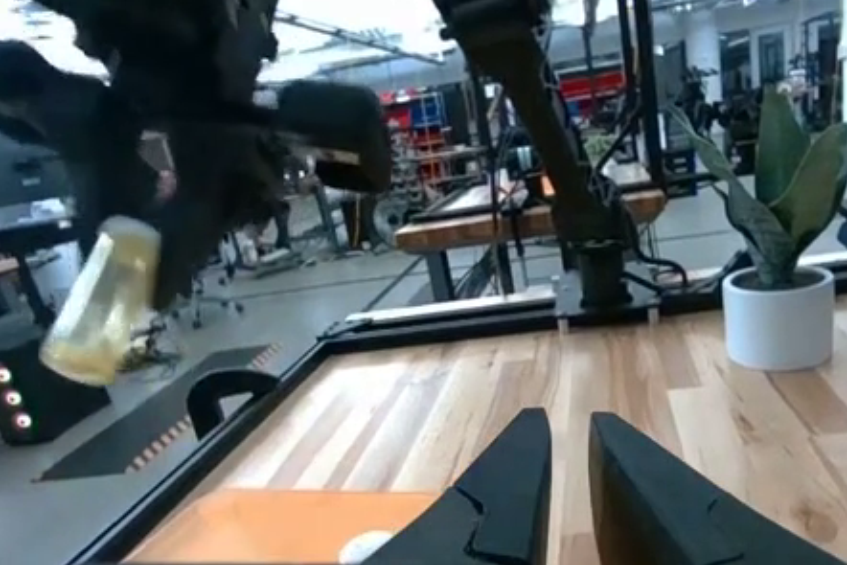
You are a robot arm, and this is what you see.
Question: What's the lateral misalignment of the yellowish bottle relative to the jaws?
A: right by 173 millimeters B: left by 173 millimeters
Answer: B

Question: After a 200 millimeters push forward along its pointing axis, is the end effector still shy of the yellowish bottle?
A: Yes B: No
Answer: B

